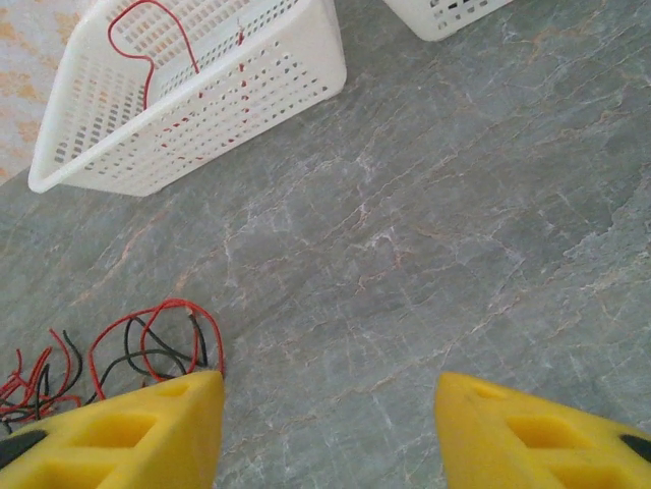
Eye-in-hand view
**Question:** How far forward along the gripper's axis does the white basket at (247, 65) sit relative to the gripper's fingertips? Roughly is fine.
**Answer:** 23 cm.

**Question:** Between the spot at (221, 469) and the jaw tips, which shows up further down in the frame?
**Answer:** The spot at (221, 469).

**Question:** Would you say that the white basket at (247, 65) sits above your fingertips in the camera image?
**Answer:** Yes.

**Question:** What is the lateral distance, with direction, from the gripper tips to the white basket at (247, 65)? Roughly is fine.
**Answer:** 6 cm to the left.

